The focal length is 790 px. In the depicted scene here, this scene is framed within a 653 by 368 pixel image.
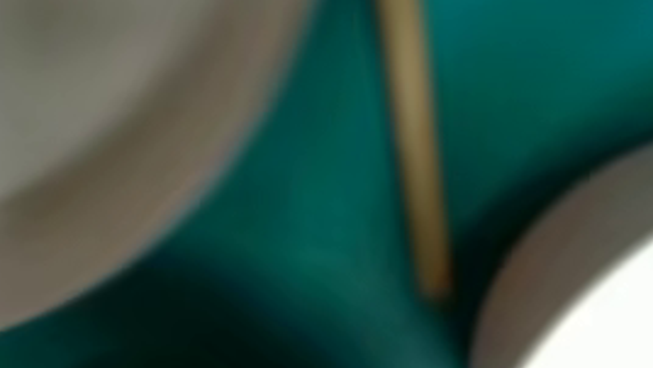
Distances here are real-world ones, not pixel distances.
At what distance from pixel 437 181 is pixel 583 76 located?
0.032 m

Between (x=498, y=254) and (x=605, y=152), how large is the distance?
2.8cm

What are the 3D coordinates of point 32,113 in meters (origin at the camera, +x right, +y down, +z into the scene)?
(-0.050, -0.012, 0.139)

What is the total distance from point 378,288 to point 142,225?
4.9 centimetres

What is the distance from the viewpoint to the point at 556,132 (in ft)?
0.477

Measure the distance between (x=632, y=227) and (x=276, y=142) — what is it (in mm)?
64

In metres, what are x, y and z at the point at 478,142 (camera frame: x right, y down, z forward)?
(0.028, -0.007, 0.146)

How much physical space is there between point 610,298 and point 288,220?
67 millimetres

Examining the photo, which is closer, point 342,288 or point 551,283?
point 551,283

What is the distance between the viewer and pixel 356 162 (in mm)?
148

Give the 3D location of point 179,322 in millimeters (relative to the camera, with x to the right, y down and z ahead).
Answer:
(-30, 28, 160)

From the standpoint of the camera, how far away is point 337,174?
0.487 ft

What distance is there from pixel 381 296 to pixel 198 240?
3.8 cm

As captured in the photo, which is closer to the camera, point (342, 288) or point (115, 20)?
point (115, 20)

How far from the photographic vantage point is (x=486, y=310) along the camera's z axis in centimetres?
15.7

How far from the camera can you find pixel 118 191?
0.138m

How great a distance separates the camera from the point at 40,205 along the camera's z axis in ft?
0.472

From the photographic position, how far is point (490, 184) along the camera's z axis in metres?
0.149

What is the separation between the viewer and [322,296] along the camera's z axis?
6.21 inches

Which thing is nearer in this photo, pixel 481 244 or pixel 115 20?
pixel 115 20

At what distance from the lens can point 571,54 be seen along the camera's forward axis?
14.0 cm
